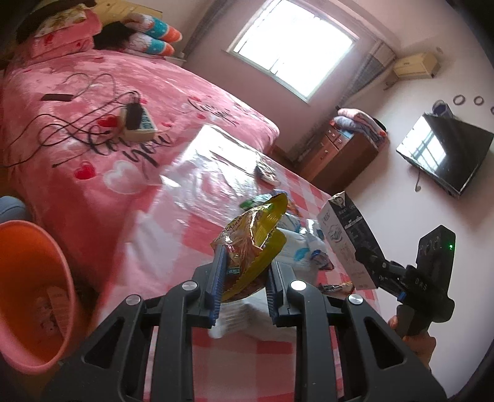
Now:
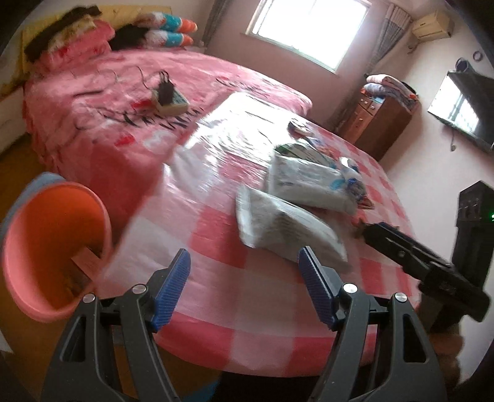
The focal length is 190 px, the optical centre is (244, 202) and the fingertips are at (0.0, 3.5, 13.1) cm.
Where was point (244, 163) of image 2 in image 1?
[209, 227]
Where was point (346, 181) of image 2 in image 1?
[311, 252]
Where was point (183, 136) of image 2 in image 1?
[146, 194]
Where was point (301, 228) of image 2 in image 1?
[262, 315]
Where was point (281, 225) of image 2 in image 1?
[245, 316]
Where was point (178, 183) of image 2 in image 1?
[142, 264]
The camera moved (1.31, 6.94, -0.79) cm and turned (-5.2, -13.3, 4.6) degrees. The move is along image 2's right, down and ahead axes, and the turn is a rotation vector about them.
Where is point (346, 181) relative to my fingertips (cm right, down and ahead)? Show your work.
Match in image 1: (311, 252)
Lens distortion: too large to triangulate
Depth ≈ 24.4 cm
Right of the camera ≈ 14.8 cm
Down from the camera ≈ -2.9 cm
From the fingertips = (right, down, depth) − fingertips = (14.8, -2.9, 24.4) − (0.0, 3.5, 13.1) = (14.8, -6.4, 11.3) cm
Would closing now pinch that exact spot? no
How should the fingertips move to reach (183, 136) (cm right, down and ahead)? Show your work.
Match in image 1: (146, 194)
Lens distortion: too large to triangulate
Depth ≈ 24.2 cm
Right of the camera ≈ -8.3 cm
Down from the camera ≈ -9.0 cm
From the fingertips = (right, down, depth) − fingertips = (-8.3, -9.0, 24.2) − (0.0, 3.5, 13.1) = (-8.3, -12.5, 11.1) cm
Would closing now pinch that exact spot? no
